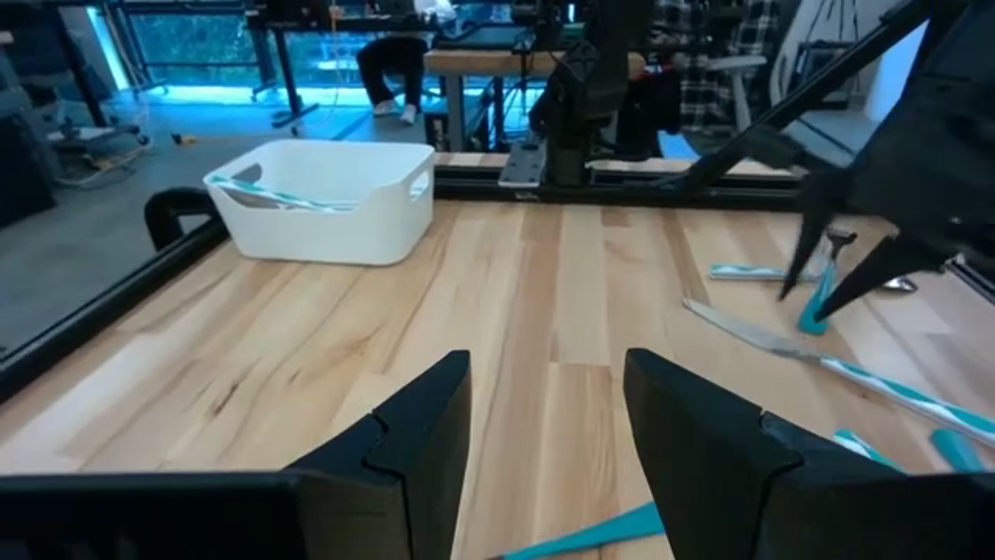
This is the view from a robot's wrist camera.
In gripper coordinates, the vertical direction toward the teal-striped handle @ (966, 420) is down.
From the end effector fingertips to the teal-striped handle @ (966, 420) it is 35 centimeters.
